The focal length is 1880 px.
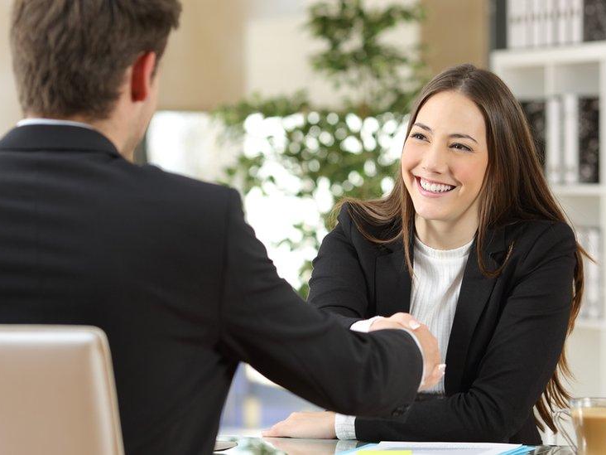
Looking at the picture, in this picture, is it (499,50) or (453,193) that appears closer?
(453,193)

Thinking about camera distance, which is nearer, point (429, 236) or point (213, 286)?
point (213, 286)

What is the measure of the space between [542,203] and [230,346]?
6.49 ft

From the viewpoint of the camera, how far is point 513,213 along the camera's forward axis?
4.20 meters

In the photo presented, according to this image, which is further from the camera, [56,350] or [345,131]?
[345,131]

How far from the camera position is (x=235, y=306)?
2.26 meters

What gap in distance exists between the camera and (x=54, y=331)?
207cm

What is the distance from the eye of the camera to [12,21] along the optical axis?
7.52 ft

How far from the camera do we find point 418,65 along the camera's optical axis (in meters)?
7.47

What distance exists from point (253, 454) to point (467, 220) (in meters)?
1.18

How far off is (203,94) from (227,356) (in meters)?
5.45

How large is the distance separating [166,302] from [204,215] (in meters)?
0.11

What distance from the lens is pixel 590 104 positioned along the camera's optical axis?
24.2 feet

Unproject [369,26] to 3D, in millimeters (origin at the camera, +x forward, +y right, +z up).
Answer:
(7415, 263, 793)

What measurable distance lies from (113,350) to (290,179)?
5384mm

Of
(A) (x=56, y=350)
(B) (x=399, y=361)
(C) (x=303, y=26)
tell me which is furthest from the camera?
(C) (x=303, y=26)

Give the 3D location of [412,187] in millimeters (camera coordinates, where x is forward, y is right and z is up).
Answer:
(4173, 243, 88)

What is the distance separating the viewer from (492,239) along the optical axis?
4.08 m

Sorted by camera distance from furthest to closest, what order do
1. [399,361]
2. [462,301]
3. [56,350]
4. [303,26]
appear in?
1. [303,26]
2. [462,301]
3. [399,361]
4. [56,350]

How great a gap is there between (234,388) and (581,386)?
1777mm

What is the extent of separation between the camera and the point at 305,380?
2.40 metres

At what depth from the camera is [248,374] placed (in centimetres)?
850

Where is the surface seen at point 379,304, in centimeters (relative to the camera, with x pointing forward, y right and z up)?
(420, 17, -17)
